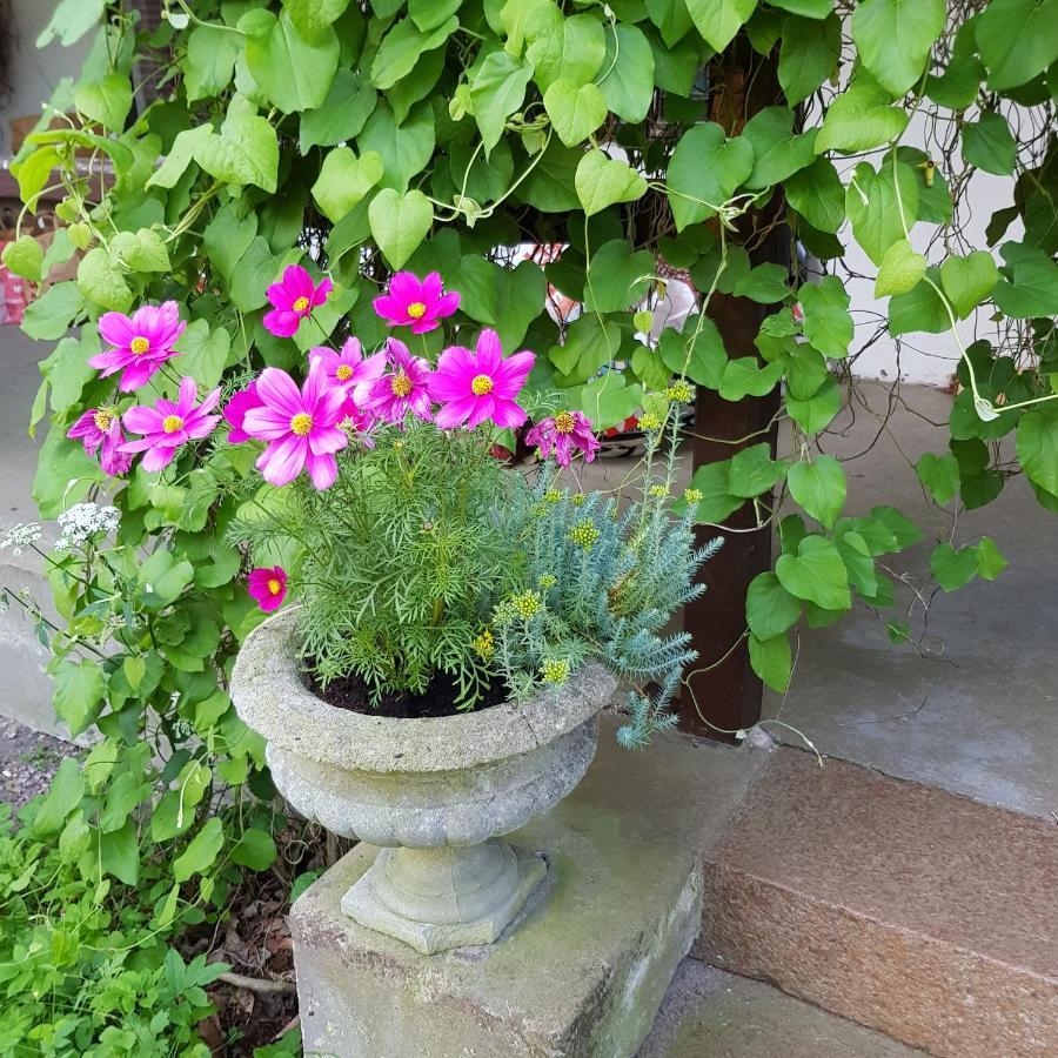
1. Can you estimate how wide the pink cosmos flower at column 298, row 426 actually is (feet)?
0.4 ft.
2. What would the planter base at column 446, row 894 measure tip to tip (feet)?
0.7 ft.
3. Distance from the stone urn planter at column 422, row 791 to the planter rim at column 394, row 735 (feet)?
0.3 ft.
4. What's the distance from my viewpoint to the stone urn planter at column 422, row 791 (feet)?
5.5 ft.
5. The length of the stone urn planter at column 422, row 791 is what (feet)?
1.2 ft.
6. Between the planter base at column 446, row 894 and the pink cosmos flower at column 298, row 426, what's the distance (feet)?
2.1 ft.
